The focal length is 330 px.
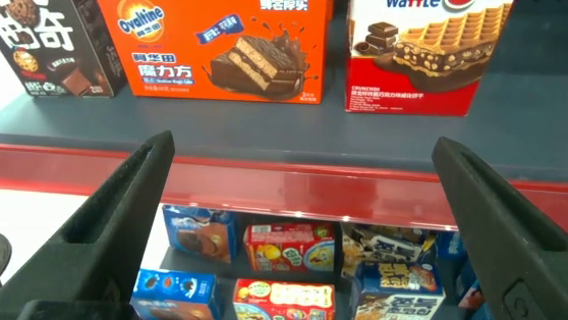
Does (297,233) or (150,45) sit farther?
(297,233)

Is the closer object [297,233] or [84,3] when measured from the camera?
[84,3]

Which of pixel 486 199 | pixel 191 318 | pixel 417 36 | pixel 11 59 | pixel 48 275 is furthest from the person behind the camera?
pixel 191 318

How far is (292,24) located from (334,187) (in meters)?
0.120

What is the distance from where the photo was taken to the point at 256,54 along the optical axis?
261 millimetres

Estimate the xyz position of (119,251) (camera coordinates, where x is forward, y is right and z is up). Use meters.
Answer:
(0.083, -0.042, -0.023)

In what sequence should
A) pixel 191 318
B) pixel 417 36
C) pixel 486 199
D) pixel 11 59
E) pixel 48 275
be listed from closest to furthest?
pixel 48 275 < pixel 486 199 < pixel 417 36 < pixel 11 59 < pixel 191 318

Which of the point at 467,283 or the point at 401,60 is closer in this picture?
the point at 401,60

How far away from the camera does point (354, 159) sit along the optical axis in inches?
9.56

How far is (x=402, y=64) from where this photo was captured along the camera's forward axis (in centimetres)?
24.6

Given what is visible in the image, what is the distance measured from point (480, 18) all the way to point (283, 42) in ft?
0.432

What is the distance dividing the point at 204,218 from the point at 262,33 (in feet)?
1.329

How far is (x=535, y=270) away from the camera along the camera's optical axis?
75mm

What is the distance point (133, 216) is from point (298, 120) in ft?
0.638

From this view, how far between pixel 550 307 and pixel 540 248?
0.014 meters

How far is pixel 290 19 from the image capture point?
0.784 ft

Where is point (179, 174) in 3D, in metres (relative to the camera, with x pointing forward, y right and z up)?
(0.256, -0.081, -0.012)

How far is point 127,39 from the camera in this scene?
0.270 m

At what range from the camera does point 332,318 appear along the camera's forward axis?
493mm

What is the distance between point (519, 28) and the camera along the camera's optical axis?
1.279ft

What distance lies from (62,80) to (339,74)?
25.6 centimetres

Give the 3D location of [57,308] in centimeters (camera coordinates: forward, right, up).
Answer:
(6.2, -4.3, -2.8)

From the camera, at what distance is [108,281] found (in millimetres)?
77
